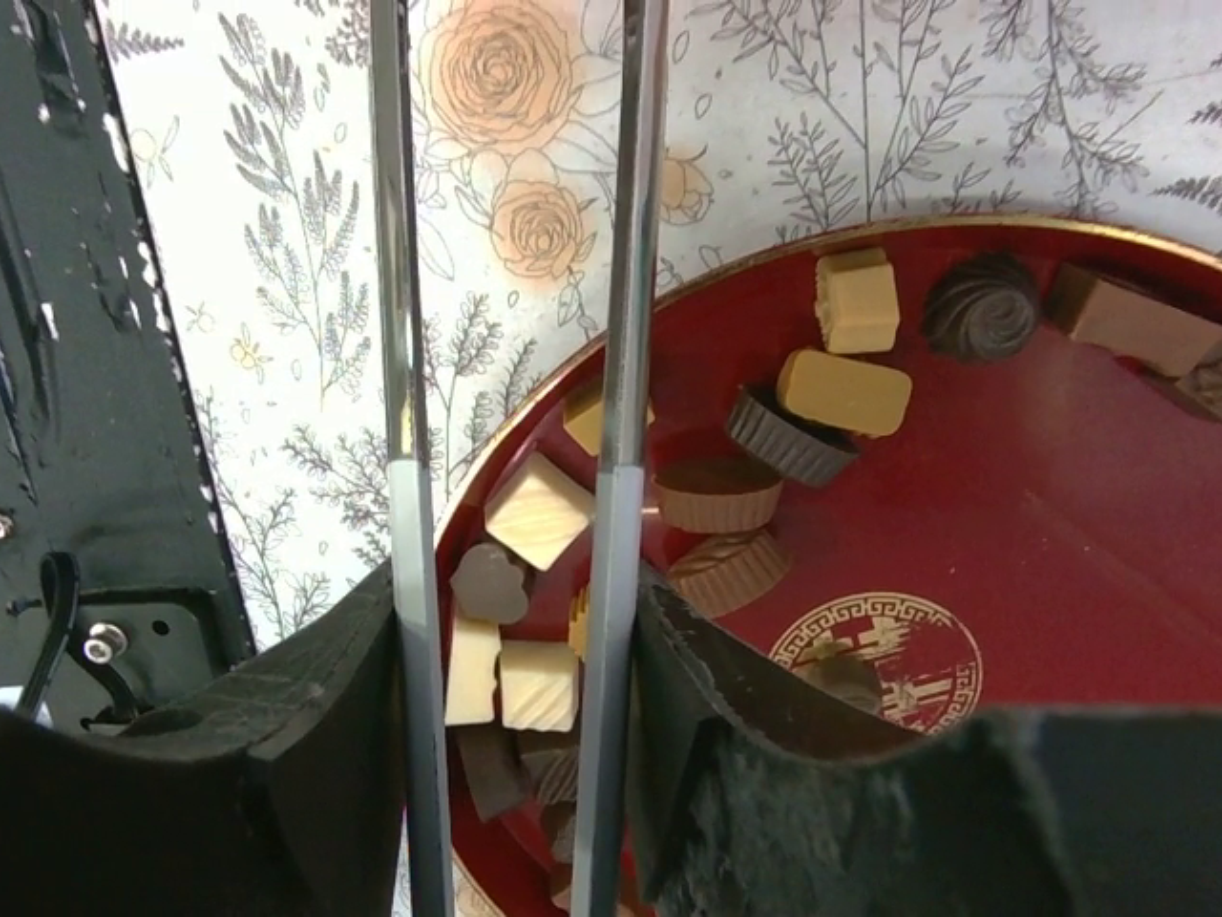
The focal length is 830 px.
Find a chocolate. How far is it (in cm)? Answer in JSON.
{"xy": [982, 306], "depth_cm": 20.8}
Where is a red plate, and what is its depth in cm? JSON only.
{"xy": [1072, 526], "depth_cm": 24.4}
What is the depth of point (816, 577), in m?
0.258
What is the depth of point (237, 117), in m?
0.228
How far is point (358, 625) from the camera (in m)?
0.104
